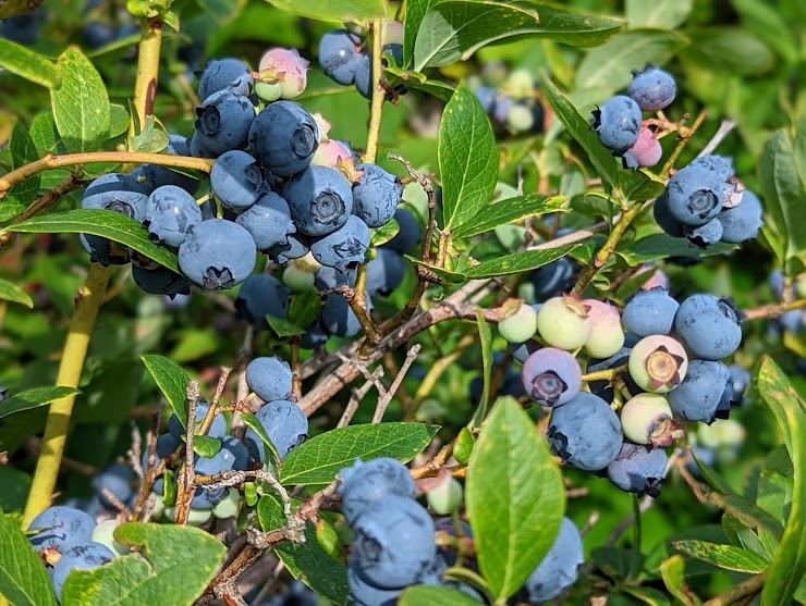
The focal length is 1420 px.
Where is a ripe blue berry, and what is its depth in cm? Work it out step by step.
Location: (585, 432)
Edges: (569, 400), (603, 468)
Span in the image = sqrt((603 - 569)^2 + (468 - 400)^2) = 76 px
Physical span: about 1.5 cm
Distance from the camera = focal length * physical span / span in the image = 1420 * 1.5 / 76 = 28.0 cm
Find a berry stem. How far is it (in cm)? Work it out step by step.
Location: (65, 379)
Edges: (26, 527), (98, 263)
Span in the image = sqrt((98 - 26)^2 + (527 - 263)^2) = 274 px
Physical span: about 6.2 cm
Distance from the camera = focal length * physical span / span in the image = 1420 * 6.2 / 274 = 32.1 cm
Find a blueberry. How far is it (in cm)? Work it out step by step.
Location: (393, 542)
Edges: (377, 586), (410, 498)
Span in the image = sqrt((410 - 377)^2 + (586 - 498)^2) = 94 px
Physical span: about 1.5 cm
Distance from the camera = focal length * physical span / span in the image = 1420 * 1.5 / 94 = 22.7 cm
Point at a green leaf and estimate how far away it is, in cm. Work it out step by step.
Location: (513, 497)
Edges: (513, 399), (513, 593)
Span in the image = 593 - 399 = 194 px
Physical span: about 3.3 cm
Distance from the camera = focal length * physical span / span in the image = 1420 * 3.3 / 194 = 24.2 cm
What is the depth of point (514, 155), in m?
0.420
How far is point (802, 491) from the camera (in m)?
0.252
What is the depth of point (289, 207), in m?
0.278
